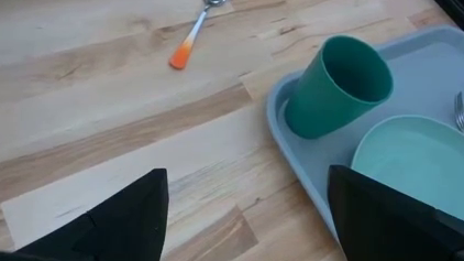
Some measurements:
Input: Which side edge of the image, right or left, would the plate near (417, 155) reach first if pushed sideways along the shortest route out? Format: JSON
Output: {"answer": "right"}
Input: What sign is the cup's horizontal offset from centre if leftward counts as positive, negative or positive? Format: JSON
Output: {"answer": "negative"}
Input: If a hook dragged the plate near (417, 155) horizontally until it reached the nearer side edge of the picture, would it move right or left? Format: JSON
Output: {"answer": "right"}
